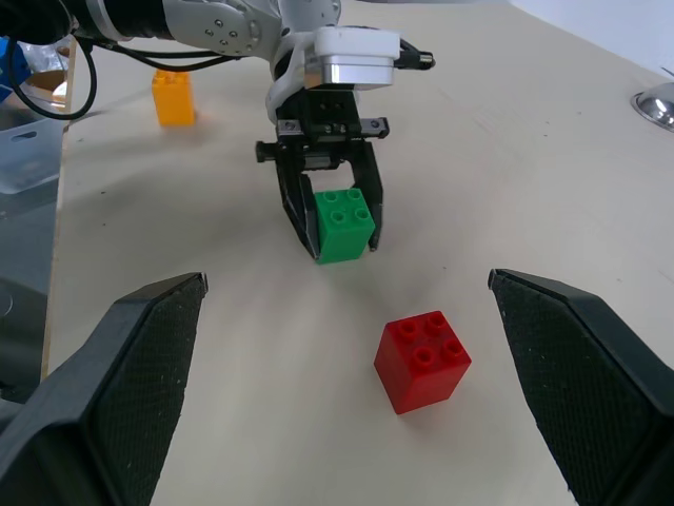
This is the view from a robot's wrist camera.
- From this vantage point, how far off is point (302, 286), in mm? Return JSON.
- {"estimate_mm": 254}
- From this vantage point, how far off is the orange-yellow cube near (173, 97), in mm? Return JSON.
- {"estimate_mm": 353}
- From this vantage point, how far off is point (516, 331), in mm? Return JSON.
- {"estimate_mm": 91}
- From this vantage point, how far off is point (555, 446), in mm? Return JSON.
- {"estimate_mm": 75}
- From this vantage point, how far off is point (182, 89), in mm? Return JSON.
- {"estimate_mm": 351}
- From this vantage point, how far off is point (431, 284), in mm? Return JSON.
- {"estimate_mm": 268}
